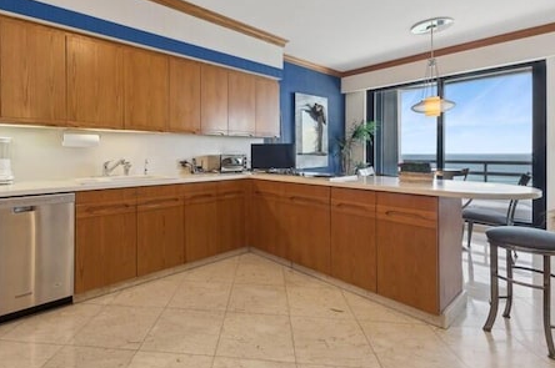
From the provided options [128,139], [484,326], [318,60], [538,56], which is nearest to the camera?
[484,326]

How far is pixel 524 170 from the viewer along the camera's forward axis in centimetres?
639

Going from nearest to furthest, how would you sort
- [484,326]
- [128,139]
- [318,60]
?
1. [484,326]
2. [128,139]
3. [318,60]

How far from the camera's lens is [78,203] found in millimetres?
2346

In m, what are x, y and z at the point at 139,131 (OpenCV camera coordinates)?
(-1.43, -0.54, 3.09)

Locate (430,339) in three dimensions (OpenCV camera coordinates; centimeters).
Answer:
(94, 98, 225)

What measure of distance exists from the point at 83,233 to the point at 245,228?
1826 mm

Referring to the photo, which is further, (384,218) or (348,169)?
(348,169)

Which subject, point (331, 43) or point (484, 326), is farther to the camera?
point (331, 43)

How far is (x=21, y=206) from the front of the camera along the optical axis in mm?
2031

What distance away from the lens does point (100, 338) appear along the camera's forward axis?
1.99 metres

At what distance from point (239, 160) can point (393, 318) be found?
2.45 metres

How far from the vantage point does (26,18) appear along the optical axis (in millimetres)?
2213

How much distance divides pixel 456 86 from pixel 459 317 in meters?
4.01

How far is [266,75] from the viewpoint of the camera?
14.5 feet

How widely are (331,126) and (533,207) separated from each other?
3.06 m

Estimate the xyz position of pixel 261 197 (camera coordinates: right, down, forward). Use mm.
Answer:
(-206, 145, 3676)

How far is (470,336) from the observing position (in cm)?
233

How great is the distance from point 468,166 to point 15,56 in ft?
23.4

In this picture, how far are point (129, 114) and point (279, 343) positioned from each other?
93.4 inches

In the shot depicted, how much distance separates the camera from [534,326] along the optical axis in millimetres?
2508

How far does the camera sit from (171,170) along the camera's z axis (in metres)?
3.66

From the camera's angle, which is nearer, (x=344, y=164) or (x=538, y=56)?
(x=538, y=56)
